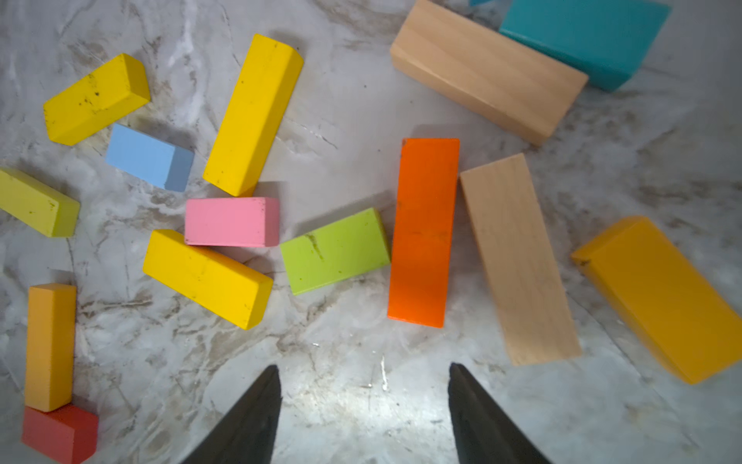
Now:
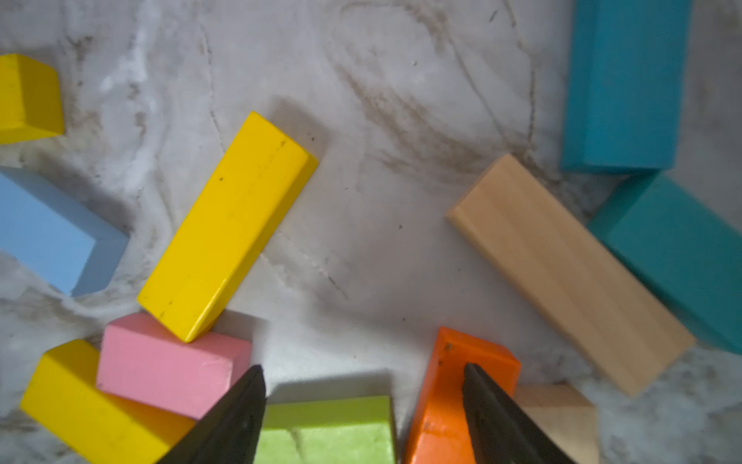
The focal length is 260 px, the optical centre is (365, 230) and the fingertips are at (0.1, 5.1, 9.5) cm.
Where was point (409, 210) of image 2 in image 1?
[369, 72]
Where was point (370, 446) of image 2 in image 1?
[363, 227]
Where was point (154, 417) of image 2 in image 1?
[221, 253]
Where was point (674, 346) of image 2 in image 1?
[572, 86]
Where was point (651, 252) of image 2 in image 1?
[536, 25]
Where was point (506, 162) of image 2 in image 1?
[420, 3]
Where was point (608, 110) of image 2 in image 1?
out of view
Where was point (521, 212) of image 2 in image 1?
[436, 31]
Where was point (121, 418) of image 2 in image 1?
[201, 259]
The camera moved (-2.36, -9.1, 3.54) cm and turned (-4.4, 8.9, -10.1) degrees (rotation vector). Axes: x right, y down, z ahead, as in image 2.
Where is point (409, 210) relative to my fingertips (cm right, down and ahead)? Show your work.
Same point in image 1: (369, 72)
Lens distortion: small, but non-square pixels can throw off triangulation
Depth by eye ≈ 11.1 cm
Right of the camera = (x − centre x) × depth ÷ focal length = (409 − 365) × 11.1 ÷ 260 = 1.9 cm
Down from the camera = (y − centre y) × depth ÷ focal length = (210 − 230) × 11.1 ÷ 260 = -0.9 cm
Offset = (right, down, depth) − fingertips = (1.9, -0.9, 11.1) − (0.1, 5.1, 9.5) = (1.8, -6.0, 1.6) cm
Would closing now pinch that exact spot? no
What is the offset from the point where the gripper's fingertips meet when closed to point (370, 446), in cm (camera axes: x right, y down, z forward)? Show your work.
Same point in image 1: (363, 227)
Lens distortion: small
With the camera's turn undone = (363, 227) rotated by (4.4, -8.9, 10.1) degrees = (325, 203)
Shift in y = 203 − 446 = -243 px
Pixels from centre = 203 − 230 = -27 px
Depth = (focal length × move down − pixels from centre × move ahead) ÷ shift = (260 × (-9.1) − (-27) × 3.54) ÷ (-243) = (-2366 − (-95.58)) ÷ (-243) = -2270.42 ÷ (-243) = 9.3 cm
Right of the camera ≈ 0.2 cm
Down from the camera ≈ 7.2 cm
Offset = (right, down, depth) − fingertips = (0.2, 7.2, 9.3) − (0.1, 5.1, 9.5) = (0.1, 2.1, -0.2) cm
Would closing now pinch that exact spot? no
